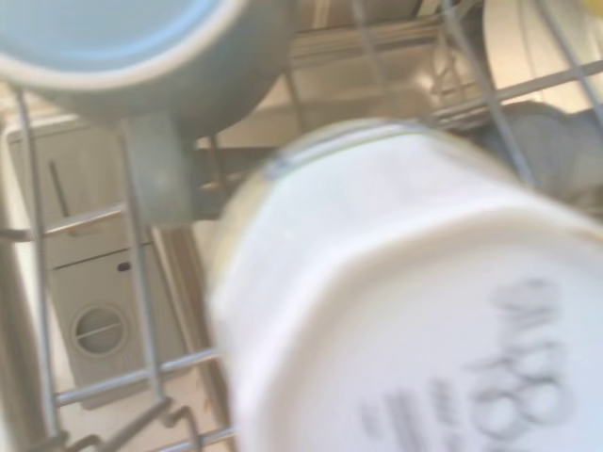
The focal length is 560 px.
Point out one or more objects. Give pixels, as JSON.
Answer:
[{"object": "mug", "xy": [425, 311]}]

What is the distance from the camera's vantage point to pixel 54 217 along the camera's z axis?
1.265 feet

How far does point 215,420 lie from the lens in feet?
1.37

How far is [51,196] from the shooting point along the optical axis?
38.7 cm

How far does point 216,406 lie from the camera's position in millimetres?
419

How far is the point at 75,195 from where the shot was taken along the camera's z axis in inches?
15.34
